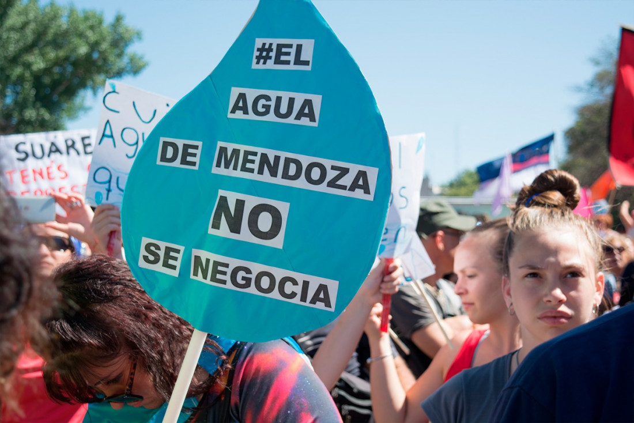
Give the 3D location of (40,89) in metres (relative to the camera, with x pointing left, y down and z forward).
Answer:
(7.94, -3.50, 16.86)

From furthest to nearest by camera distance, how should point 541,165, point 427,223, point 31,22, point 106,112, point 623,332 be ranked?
point 31,22 → point 541,165 → point 427,223 → point 106,112 → point 623,332

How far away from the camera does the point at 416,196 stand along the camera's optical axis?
9.68ft

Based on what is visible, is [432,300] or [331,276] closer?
[331,276]

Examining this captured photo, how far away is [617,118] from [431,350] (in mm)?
2068

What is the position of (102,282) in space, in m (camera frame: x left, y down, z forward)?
(0.59, 0.20, 1.63)

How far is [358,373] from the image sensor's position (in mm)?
3223

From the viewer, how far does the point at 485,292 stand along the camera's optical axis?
258 cm

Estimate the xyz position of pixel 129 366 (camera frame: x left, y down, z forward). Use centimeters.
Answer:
(51, 43, 162)

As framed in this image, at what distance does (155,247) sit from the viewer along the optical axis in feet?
4.70

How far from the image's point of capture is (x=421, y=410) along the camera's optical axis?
241 cm

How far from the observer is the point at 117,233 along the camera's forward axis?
2865mm

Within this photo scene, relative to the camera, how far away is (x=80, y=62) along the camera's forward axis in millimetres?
17641

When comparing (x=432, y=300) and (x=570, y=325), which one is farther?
(x=432, y=300)

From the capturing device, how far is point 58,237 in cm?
325

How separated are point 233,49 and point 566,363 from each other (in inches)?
39.9

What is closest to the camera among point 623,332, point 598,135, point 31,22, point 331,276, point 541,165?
point 623,332

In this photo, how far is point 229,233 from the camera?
140 cm

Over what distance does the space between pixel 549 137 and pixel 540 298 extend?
309 inches

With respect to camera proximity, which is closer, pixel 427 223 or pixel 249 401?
pixel 249 401

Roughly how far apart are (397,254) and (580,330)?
178 cm

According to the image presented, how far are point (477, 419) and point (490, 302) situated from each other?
865mm

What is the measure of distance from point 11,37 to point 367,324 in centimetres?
1552
